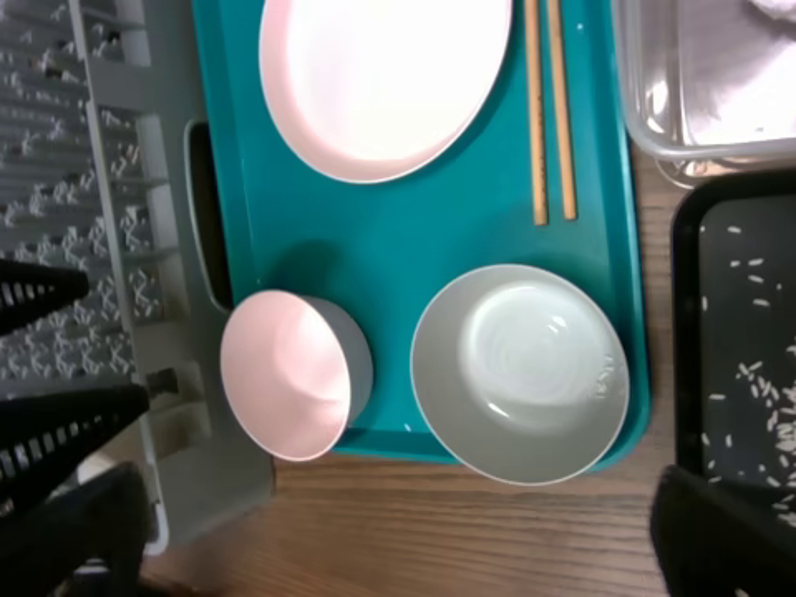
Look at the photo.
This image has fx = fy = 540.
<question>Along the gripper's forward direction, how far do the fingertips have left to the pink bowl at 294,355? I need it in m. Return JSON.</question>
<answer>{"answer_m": 0.294}</answer>
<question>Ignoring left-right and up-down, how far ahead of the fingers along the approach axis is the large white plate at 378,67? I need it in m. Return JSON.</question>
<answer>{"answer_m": 0.316}</answer>
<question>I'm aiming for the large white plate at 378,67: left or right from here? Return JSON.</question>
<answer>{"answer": "left"}</answer>
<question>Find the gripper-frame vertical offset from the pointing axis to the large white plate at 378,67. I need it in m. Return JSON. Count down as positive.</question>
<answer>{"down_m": -0.062}</answer>
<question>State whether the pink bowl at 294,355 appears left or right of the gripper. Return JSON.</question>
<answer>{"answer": "left"}</answer>
